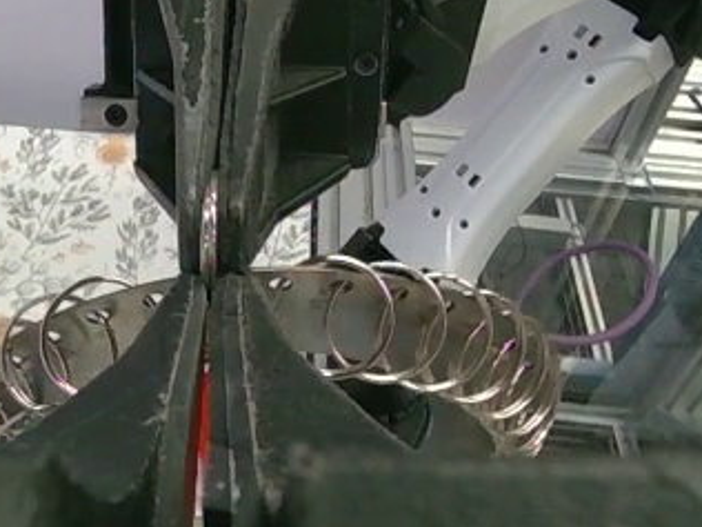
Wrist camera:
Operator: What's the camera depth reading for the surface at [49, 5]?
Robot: ~75.9 cm
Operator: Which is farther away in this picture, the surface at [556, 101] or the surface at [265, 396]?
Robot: The surface at [556, 101]
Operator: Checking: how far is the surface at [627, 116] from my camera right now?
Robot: ~85.4 cm
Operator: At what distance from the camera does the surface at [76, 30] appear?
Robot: ~78.0 cm
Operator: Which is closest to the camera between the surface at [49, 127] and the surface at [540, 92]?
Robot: The surface at [540, 92]
